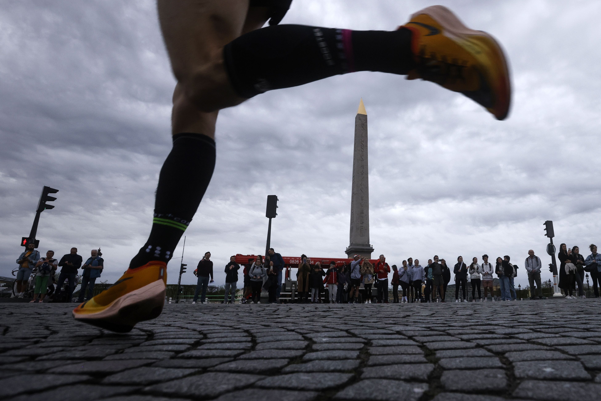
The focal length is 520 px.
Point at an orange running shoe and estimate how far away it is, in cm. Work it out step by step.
Location: (460, 59)
Endpoints: (412, 17), (509, 102)
Span in pixels = sqrt((509 - 412)**2 + (102 - 17)**2) = 129 px
Physical span ~ 21.9 cm
Depth = focal length * physical span / span in pixels = 520 * 21.9 / 129 = 88.3 cm
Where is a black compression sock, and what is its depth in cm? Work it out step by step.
Location: (312, 55)
Endpoints: (225, 62), (411, 46)
Span in pixels = sqrt((411 - 225)**2 + (62 - 46)**2) = 187 px
Physical span ~ 31.9 cm
Depth = focal length * physical span / span in pixels = 520 * 31.9 / 187 = 88.7 cm
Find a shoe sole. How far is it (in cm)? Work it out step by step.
Location: (489, 40)
Endpoints: (438, 5), (509, 110)
Span in pixels = sqrt((509 - 438)**2 + (110 - 5)**2) = 127 px
Physical span ~ 22.1 cm
Depth = focal length * physical span / span in pixels = 520 * 22.1 / 127 = 90.5 cm
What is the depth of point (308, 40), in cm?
89.4
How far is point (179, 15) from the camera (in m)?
0.97
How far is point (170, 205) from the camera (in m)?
1.07
